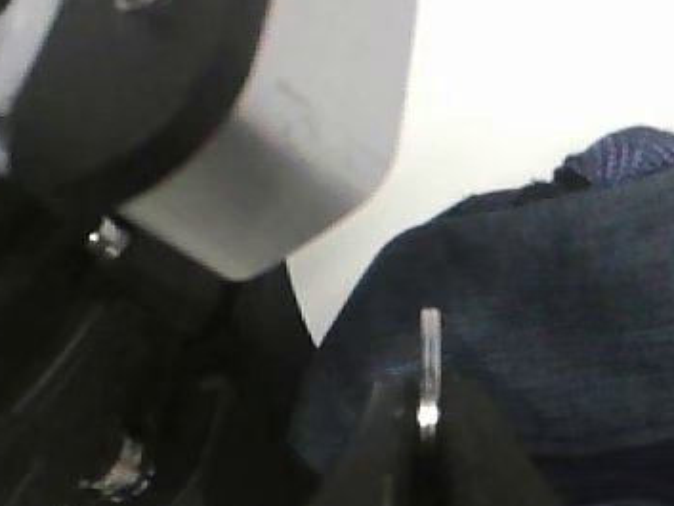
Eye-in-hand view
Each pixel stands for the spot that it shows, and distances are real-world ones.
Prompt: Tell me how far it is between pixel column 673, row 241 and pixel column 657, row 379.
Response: Approx. 2.3 centimetres.

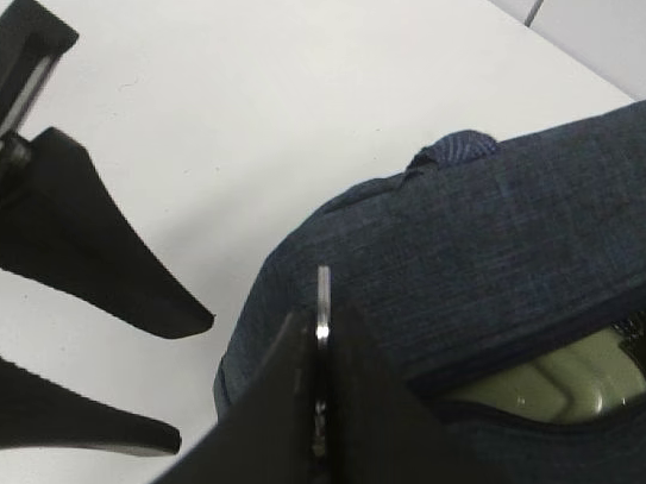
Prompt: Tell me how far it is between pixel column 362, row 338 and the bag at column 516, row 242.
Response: Approx. 6.4 centimetres.

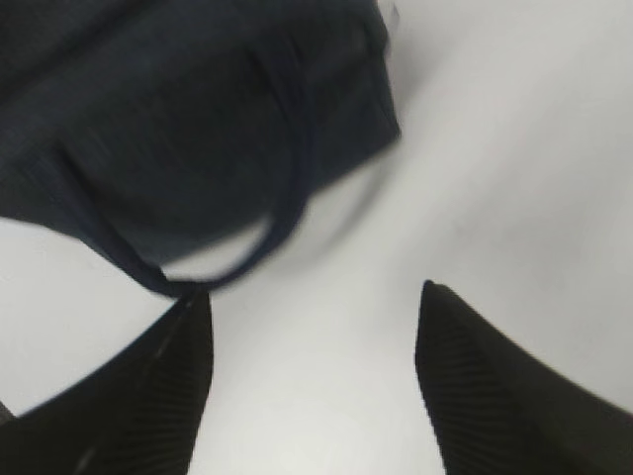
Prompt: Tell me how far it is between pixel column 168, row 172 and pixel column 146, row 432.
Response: Approx. 16.9 centimetres.

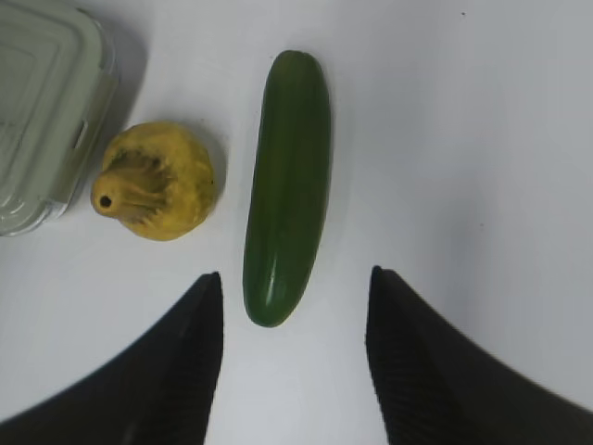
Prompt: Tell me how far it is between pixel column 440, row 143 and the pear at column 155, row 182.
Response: Approx. 19.3 centimetres.

